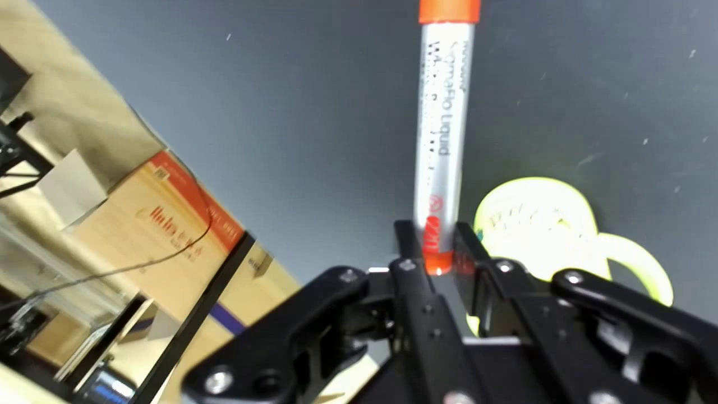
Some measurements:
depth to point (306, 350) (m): 0.10
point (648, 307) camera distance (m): 0.11
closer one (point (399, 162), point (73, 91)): point (399, 162)
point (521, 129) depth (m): 0.28
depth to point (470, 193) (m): 0.33
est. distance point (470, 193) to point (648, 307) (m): 0.22
